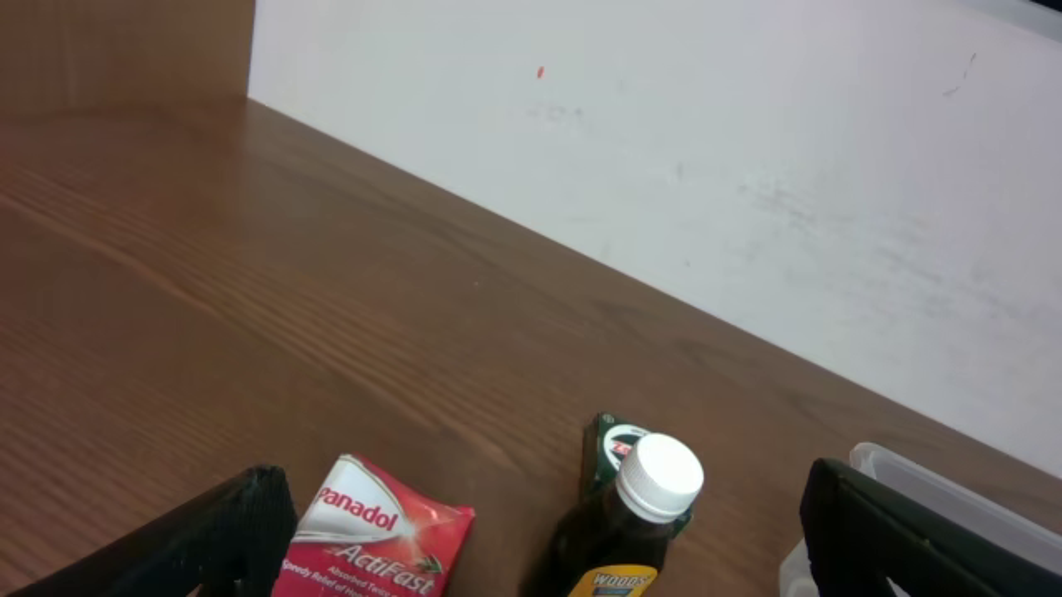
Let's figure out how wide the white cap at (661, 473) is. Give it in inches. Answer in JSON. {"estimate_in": 1.1}
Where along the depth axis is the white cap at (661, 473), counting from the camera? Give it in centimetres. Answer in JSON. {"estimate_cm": 20.4}
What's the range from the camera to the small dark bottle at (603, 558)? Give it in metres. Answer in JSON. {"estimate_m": 0.217}
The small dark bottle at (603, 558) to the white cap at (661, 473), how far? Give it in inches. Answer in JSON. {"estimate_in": 1.8}
